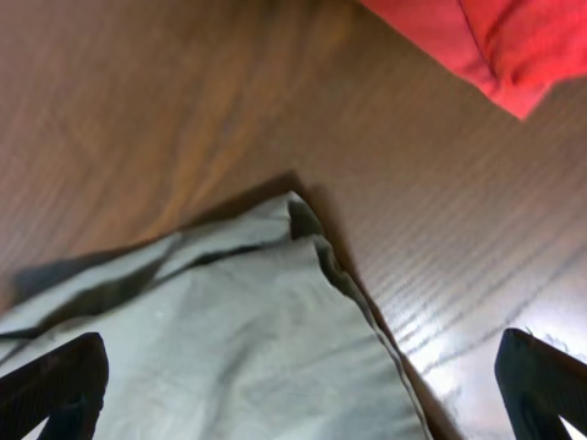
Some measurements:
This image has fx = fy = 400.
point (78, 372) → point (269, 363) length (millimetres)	183
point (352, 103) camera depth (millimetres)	201
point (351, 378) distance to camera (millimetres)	241
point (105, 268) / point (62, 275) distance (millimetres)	43
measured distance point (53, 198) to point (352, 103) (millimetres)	218
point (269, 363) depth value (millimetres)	257
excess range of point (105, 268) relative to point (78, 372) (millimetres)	191
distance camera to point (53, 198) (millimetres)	278
